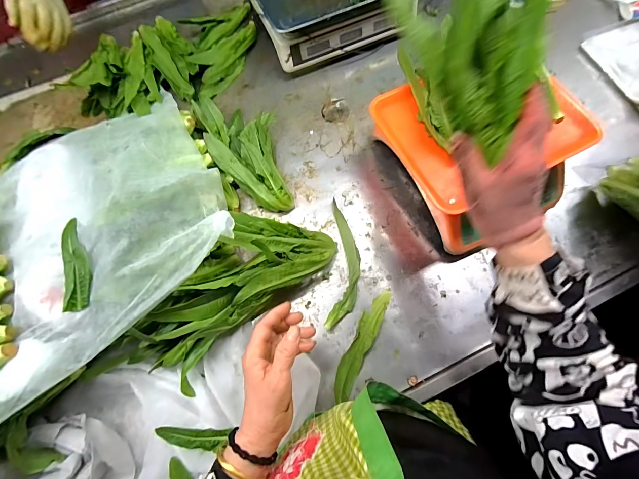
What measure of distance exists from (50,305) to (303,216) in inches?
15.52

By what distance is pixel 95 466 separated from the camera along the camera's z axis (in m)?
0.42

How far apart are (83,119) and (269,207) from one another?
1.571 ft

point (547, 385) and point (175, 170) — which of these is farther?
point (175, 170)

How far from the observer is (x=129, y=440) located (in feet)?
1.52

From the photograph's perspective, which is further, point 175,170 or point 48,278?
point 175,170

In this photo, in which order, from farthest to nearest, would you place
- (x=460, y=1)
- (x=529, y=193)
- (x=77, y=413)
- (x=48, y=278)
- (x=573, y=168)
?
(x=573, y=168) → (x=77, y=413) → (x=48, y=278) → (x=529, y=193) → (x=460, y=1)

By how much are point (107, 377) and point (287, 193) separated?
41.2cm

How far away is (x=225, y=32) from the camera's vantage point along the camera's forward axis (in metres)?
0.68

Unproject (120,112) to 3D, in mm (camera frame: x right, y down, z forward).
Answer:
(-393, -252, 591)

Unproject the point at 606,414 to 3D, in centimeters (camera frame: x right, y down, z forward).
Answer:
(24.8, 15.2, 25.9)

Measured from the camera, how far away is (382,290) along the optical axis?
0.52 m

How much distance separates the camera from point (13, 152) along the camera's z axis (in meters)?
0.59

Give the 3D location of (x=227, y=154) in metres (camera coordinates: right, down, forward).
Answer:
(-0.167, -0.154, 0.542)

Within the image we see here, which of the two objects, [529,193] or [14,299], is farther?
[14,299]

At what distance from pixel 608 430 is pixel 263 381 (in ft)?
0.99

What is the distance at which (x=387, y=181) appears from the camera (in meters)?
0.58

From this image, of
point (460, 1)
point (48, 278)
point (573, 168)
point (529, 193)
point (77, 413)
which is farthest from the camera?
point (573, 168)

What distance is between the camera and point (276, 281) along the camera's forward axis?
0.47 meters

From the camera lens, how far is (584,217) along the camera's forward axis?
0.56 m

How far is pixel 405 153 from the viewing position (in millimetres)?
468

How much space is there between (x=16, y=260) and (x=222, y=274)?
10.86 inches

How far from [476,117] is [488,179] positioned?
0.06 meters
